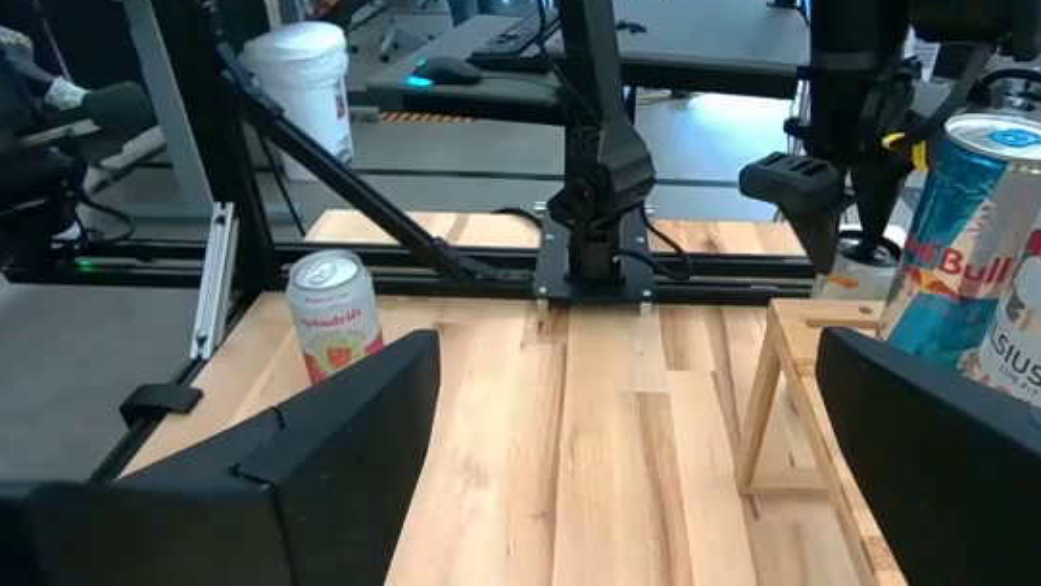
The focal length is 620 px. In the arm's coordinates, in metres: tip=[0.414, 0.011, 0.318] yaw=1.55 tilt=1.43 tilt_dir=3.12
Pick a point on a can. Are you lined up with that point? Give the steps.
Can: at (1001, 156)
Spot straight below the gripper: below the image
Gap right in the image ≈ 0.165 m
Gap up in the image ≈ 0.155 m
Image right, in the arm's axes = (cos(yaw), sin(yaw)) = (cos(1.55), sin(1.55)) = (0.021, 1.000)
Image up, in the arm's axes = (-sin(yaw), cos(yaw)) = (-1.000, 0.021)
Move = gap right × image right + gap up × image up = 0.165 × (0.021, 1.000) + 0.155 × (-1.000, 0.021) = (-0.152, 0.168) m
Goal = tip + move = (0.414, 0.011) + (-0.152, 0.168) = (0.262, 0.179) m
Distance to move = √((-0.152)² + 0.168²) = 0.227 m
Lined up (within 0.02 m)? 0.227 ≥ 0.02, so no
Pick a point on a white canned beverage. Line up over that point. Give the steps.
White canned beverage: at (333, 298)
Spot straight below the gripper: below the image
Gap right in the image ≈ -0.196 m
Gap up in the image ≈ 0.314 m
Image right, in the arm's axes = (cos(yaw), sin(yaw)) = (cos(1.55), sin(1.55)) = (0.021, 1.000)
Image up, in the arm's axes = (-sin(yaw), cos(yaw)) = (-1.000, 0.021)
Move = gap right × image right + gap up × image up = -0.196 × (0.021, 1.000) + 0.314 × (-1.000, 0.021) = (-0.318, -0.189) m
Goal = tip + move = (0.414, 0.011) + (-0.318, -0.189) = (0.096, -0.178) m
Distance to move = √((-0.318)² + (-0.189)²) = 0.370 m
Lined up before moving (within 0.02 m)? 0.370 ≥ 0.02, so no
